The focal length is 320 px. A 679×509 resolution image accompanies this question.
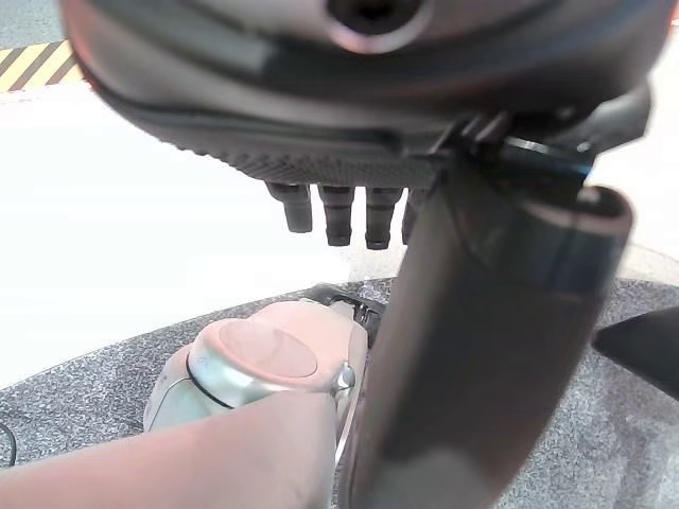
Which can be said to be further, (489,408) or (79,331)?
(79,331)

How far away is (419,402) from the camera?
0.229 ft

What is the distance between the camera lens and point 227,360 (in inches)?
7.09

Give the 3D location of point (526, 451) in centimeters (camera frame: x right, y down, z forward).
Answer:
(3.8, 4.0, 7.0)

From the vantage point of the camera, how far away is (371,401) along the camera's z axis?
0.272 feet

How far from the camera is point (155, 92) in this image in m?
0.049

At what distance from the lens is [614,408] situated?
1.757ft

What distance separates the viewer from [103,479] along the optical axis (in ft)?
0.283

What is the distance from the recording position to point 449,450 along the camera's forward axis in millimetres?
72

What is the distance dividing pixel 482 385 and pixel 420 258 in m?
0.028

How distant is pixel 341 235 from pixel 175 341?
0.415 metres

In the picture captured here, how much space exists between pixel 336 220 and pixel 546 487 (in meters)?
0.590

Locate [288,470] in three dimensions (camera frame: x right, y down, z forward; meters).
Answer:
(-0.028, 0.084, 0.134)

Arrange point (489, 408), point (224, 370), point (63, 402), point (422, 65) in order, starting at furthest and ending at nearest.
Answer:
point (63, 402) → point (224, 370) → point (489, 408) → point (422, 65)

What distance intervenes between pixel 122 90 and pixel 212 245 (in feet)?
1.647

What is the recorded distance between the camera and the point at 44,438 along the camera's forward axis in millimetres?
464

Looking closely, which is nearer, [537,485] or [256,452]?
[256,452]

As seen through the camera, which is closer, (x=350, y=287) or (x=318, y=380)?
(x=318, y=380)

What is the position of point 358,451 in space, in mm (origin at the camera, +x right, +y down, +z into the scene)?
(1, 51, 90)

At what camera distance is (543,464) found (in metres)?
0.514

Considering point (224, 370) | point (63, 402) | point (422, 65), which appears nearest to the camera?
point (422, 65)

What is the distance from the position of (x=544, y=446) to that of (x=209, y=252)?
2.048 ft

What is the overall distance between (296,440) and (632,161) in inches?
29.78
